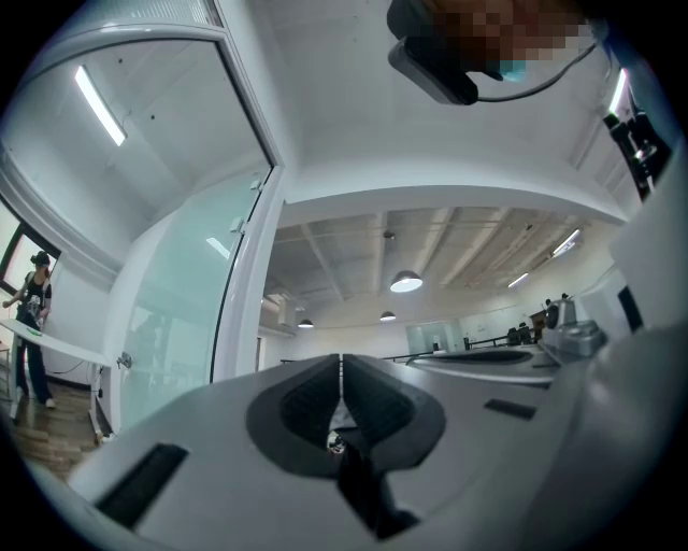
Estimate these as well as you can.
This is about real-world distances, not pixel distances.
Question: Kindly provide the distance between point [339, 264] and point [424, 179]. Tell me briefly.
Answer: Straight-line distance, point [339, 264] to point [424, 179]: 3.39 meters.

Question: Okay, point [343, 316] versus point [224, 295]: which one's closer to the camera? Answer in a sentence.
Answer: Point [343, 316] and point [224, 295] differ in depth, and the closer of them is point [224, 295].

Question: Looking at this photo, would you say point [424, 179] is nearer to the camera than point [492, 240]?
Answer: Yep

